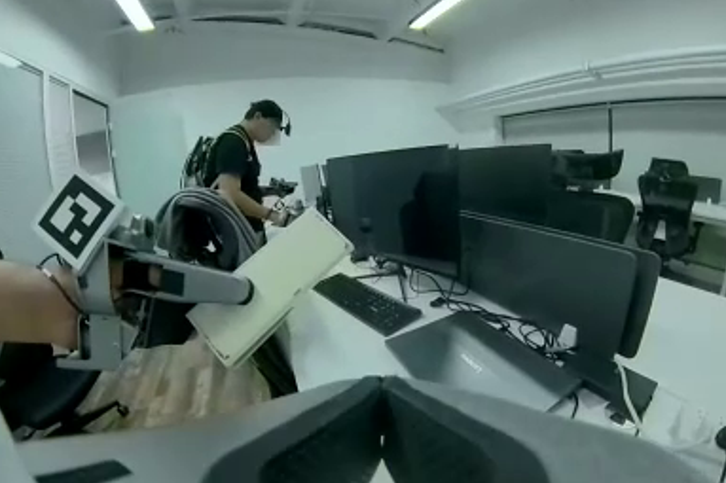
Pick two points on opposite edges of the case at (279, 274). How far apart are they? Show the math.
Actual span ≈ 16.3 cm
Edge pixels: (207, 346), (330, 225)
Span in the image = √((330 - 207)² + (346 - 225)²) = 173 px
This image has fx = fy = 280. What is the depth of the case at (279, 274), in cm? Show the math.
Depth = focal length · actual span / span in the image = 280 · 16.3 / 173 = 26.4 cm
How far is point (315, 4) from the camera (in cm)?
346.3
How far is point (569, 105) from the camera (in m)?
3.259
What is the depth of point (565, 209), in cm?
139.8
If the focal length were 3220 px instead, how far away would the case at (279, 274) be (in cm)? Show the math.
Depth = focal length · actual span / span in the image = 3220 · 16.3 / 173 = 303.4 cm
